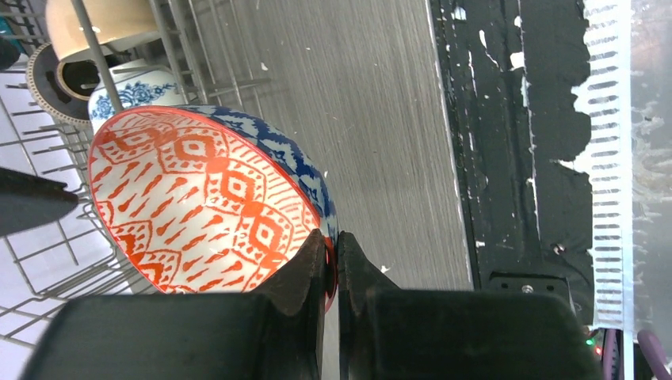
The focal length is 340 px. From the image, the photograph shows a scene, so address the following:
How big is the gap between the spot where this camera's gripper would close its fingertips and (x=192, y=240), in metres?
0.09

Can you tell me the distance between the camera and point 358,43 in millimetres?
338

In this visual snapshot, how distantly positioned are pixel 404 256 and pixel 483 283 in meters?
0.09

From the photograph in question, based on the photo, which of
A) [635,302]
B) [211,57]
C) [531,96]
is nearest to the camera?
[531,96]

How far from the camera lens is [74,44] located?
1.039ft

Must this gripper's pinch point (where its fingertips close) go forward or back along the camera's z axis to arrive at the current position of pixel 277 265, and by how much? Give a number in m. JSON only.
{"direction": "forward", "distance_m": 0.036}

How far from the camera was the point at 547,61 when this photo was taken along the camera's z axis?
0.27m

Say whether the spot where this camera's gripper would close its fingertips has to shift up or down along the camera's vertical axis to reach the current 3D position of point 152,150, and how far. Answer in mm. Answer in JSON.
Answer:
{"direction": "up", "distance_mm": 37}

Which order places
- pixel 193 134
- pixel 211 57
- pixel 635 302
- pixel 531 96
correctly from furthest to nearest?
pixel 211 57
pixel 635 302
pixel 531 96
pixel 193 134

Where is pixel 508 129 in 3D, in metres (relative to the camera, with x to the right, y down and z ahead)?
(0.154, -0.056, 0.303)

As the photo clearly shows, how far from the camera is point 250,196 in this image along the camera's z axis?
0.610 feet

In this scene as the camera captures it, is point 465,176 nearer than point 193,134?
No

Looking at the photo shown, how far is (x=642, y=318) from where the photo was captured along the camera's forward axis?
30.8 centimetres

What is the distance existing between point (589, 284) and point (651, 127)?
14.8 cm

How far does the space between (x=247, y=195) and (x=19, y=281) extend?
2.216ft

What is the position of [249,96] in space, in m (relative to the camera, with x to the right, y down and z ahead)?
(-0.106, -0.117, 0.419)

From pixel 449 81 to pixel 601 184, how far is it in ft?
0.51

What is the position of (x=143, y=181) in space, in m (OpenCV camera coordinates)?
(-0.093, -0.005, 0.166)

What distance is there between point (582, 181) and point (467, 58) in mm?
145

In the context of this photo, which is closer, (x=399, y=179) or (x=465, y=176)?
(x=465, y=176)

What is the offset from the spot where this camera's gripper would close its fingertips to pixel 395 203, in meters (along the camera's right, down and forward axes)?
(0.069, -0.005, 0.232)

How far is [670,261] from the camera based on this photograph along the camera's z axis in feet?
0.93

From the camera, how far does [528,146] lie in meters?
0.30

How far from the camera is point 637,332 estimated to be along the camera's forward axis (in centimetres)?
31.5

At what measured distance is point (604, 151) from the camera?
0.28m

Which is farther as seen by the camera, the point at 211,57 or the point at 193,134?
the point at 211,57

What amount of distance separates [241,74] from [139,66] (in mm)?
108
